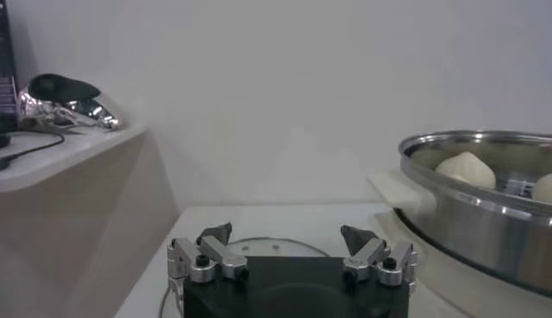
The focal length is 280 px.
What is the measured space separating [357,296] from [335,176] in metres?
0.544

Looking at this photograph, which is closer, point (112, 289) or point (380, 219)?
point (380, 219)

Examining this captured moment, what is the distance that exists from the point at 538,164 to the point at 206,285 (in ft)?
1.593

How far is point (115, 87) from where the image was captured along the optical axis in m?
0.619

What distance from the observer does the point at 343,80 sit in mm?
598

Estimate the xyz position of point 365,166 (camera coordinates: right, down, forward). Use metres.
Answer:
(0.203, 0.015, 0.656)

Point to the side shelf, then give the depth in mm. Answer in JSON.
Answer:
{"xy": [59, 161], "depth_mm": 395}

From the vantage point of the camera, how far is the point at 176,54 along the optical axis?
59.4 centimetres

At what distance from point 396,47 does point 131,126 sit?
58.4 centimetres

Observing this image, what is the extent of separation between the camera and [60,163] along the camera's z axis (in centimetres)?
39.6

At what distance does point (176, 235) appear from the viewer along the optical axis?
1.876 feet

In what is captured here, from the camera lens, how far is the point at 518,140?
40.6 centimetres

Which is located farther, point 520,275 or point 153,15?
point 153,15

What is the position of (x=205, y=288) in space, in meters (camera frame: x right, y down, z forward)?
(-0.035, 0.062, 0.138)

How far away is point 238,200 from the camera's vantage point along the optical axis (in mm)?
691

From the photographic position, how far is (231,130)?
2.101 feet

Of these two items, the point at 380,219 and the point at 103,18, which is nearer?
the point at 380,219

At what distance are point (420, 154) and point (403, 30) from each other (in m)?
0.299
